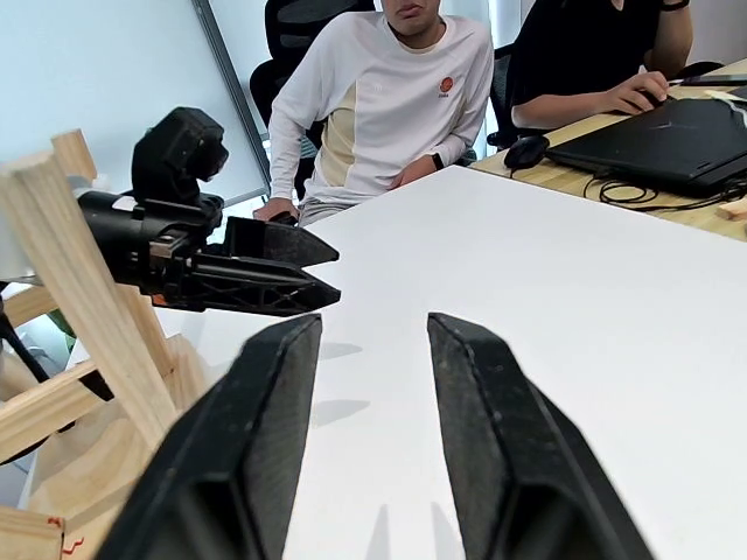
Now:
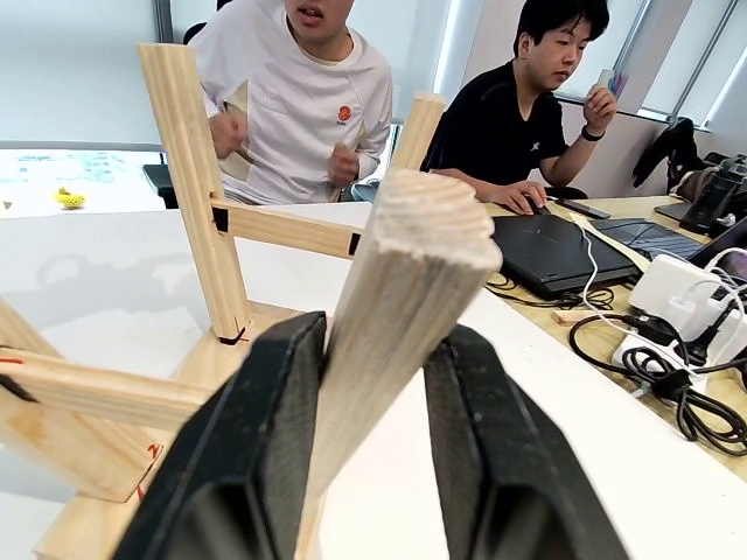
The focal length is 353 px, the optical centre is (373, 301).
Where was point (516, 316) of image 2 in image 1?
[670, 226]
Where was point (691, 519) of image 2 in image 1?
out of view
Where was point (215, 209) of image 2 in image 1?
moved
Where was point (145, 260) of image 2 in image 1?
hidden
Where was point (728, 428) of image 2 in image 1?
out of view
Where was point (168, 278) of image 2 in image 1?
hidden
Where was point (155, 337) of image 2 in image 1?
hidden
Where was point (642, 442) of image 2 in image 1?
out of view
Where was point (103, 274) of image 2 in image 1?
hidden
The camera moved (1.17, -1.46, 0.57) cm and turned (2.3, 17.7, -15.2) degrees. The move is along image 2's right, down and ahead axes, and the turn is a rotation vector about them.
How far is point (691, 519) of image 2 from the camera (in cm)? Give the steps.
In image 1: out of view, so can't triangulate
Estimated depth ≈ 27.1 cm
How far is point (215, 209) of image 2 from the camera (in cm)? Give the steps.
In image 1: it moved, so can't triangulate
Estimated depth ≈ 25.0 cm
